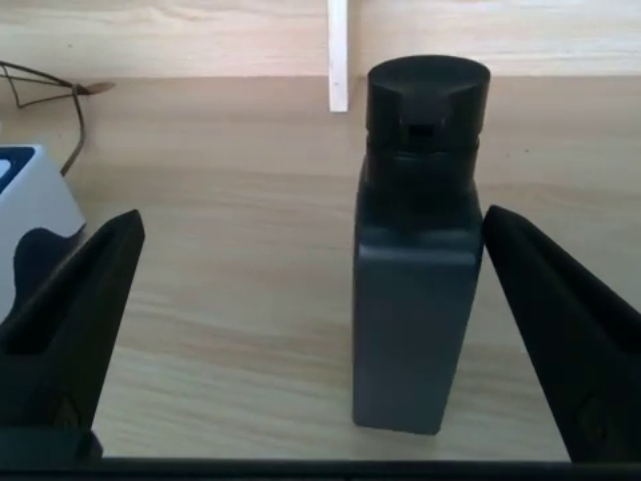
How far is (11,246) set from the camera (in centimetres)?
22.5

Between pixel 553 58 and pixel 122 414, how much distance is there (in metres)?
0.483

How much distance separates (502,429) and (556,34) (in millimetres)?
392

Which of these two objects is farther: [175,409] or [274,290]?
[274,290]

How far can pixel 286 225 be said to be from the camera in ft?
1.050

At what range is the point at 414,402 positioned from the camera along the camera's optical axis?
17.4 cm

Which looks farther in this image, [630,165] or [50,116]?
[50,116]

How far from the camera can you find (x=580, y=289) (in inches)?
3.78

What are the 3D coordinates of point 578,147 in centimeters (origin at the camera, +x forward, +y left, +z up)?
(36.9, -20.7, 7.5)

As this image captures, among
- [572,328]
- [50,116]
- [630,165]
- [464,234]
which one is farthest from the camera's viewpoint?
[50,116]

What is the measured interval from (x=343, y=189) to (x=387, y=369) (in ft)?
0.664

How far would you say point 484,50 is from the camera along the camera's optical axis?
1.496 ft

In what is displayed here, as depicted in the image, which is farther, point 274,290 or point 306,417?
point 274,290

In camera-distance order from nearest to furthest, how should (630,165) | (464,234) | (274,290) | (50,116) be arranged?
(464,234)
(274,290)
(630,165)
(50,116)

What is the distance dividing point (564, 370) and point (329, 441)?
0.127 meters

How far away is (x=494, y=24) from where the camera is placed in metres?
0.440

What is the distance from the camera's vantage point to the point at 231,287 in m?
0.271

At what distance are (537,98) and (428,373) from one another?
364mm

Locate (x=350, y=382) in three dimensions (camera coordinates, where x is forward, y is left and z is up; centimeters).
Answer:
(21.7, -1.4, -7.0)

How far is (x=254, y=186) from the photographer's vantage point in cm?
35.7

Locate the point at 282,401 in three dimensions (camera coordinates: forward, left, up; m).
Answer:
(0.209, 0.018, -0.077)

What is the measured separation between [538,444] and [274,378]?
11.9 cm

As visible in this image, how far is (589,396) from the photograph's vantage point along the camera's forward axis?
84 mm
